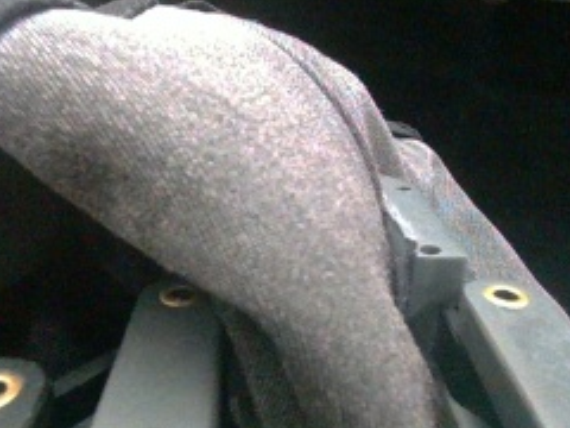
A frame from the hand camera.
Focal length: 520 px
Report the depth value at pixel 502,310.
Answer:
74 mm
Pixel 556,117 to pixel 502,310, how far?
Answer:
1179 mm
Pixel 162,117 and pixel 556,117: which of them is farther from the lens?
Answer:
pixel 556,117
